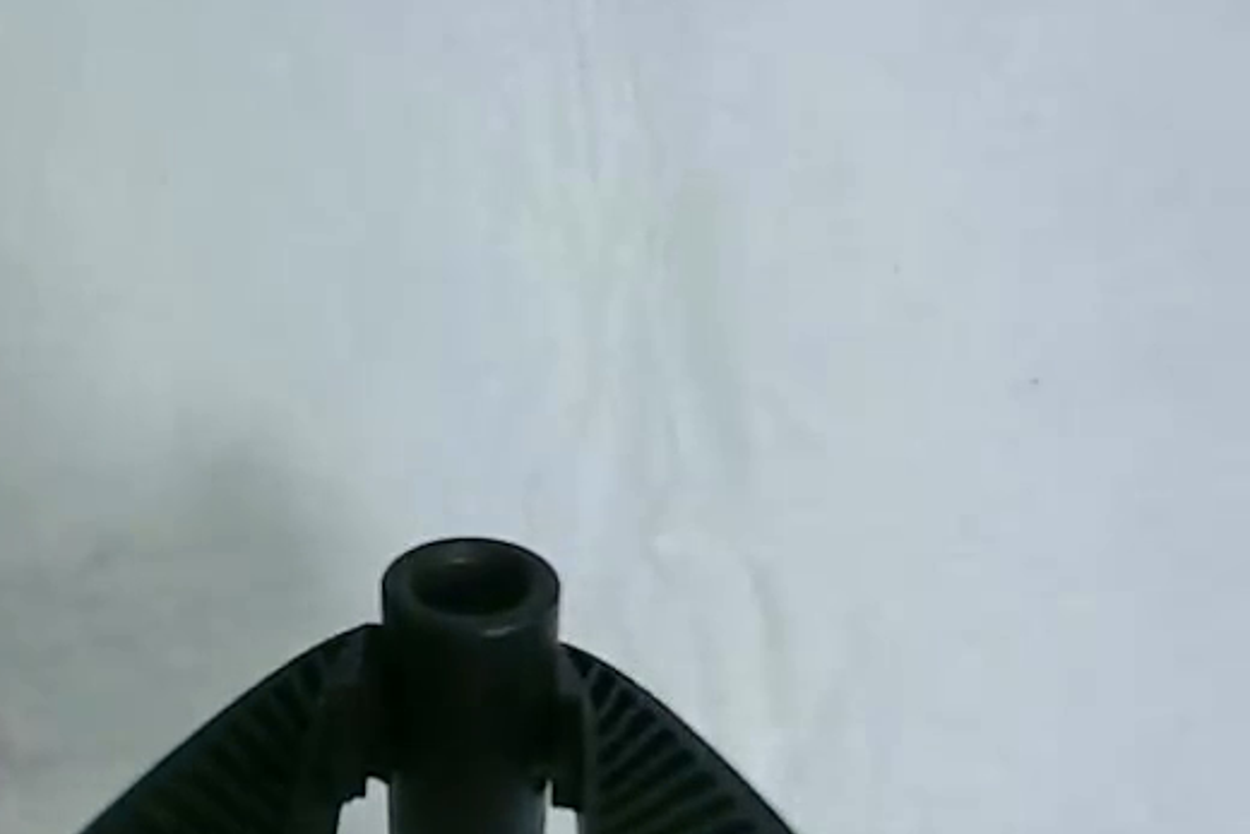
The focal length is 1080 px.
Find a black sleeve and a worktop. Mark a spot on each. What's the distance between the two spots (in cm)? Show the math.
Black sleeve: at (472, 755), depth: about 12.5 cm
Worktop: at (794, 299), depth: about 18.2 cm
Gap in the image plane: about 8.3 cm
Depth gap = 18.2 - 12.5 = 5.7 cm
Distance = sqrt(gap in the image plane^2 + depth gap^2) = sqrt(8.3^2 + 5.7^2) = 10.1 cm
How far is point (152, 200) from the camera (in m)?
0.184
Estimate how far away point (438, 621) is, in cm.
11.9
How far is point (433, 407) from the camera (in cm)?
18.2
